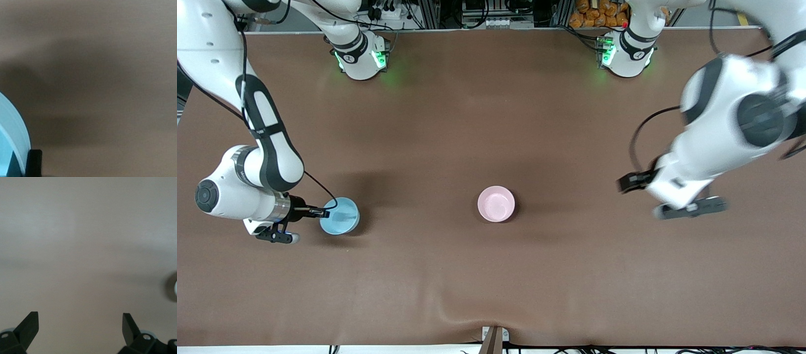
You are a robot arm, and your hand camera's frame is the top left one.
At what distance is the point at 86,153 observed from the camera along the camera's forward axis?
222 mm

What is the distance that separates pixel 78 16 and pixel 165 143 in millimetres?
116

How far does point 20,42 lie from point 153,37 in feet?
0.314

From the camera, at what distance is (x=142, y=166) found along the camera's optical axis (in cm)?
22.2

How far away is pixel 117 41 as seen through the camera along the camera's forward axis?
0.631ft

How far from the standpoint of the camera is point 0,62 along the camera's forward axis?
20.2 centimetres

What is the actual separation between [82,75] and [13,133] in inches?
3.09

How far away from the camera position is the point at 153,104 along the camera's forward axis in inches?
8.11

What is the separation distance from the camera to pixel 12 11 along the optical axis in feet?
0.617

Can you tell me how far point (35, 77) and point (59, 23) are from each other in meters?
0.046

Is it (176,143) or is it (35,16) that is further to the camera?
(176,143)

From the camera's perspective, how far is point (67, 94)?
207 millimetres

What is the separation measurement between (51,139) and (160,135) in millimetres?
85

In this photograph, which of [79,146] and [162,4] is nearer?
[162,4]

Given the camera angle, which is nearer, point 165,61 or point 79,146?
point 165,61

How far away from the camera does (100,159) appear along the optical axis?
0.730 feet

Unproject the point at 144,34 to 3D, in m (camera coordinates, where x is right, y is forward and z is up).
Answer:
(0.038, 0.190, 0.038)

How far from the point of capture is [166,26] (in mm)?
188

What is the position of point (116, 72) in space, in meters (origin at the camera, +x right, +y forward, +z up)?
(0.020, 0.200, 0.012)

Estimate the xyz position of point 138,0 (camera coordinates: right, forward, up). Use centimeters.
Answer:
(3.3, 18.3, 6.0)

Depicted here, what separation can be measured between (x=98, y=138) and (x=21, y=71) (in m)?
0.080
